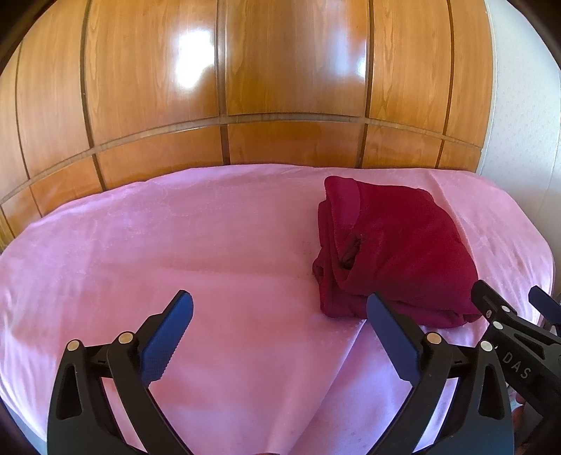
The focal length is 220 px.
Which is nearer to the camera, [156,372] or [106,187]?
[156,372]

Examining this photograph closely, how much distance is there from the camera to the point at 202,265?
0.889 feet

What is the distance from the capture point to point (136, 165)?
47.2 centimetres

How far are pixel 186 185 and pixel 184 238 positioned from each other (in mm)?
193

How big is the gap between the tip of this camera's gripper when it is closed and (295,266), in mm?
145

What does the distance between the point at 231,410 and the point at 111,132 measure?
0.645m

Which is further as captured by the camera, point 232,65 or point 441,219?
point 232,65

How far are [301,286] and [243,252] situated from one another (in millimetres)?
95

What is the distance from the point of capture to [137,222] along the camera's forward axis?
1.137 ft

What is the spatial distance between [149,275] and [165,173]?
0.363m

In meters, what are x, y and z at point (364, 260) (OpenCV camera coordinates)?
(0.077, 0.025, 0.186)

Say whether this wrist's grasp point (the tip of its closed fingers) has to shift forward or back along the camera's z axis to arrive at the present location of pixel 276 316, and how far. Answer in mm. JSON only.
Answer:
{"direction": "forward", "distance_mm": 88}

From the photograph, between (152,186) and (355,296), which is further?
(152,186)

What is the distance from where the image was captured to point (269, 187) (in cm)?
44.2

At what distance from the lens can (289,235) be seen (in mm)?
321

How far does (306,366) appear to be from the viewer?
0.175m

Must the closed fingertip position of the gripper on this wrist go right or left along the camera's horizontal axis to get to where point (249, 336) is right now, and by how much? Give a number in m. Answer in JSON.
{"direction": "left", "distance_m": 0.032}

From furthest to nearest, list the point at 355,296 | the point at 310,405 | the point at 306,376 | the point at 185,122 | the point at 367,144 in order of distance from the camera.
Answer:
the point at 367,144, the point at 185,122, the point at 355,296, the point at 306,376, the point at 310,405

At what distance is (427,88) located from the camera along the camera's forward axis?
0.449 metres

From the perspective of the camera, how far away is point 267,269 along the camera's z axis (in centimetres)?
27.0

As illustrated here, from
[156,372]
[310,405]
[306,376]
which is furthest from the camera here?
[306,376]

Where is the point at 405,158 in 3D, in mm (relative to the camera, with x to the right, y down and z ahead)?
(418, -250, 605)

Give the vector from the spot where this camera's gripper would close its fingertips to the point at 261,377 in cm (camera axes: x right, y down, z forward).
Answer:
(-1.8, 9.9, 3.6)

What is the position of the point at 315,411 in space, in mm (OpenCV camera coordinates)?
(30, 157, 138)

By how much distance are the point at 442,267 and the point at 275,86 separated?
1.640ft

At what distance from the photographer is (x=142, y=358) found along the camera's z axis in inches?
2.35

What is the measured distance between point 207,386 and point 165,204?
35.3cm
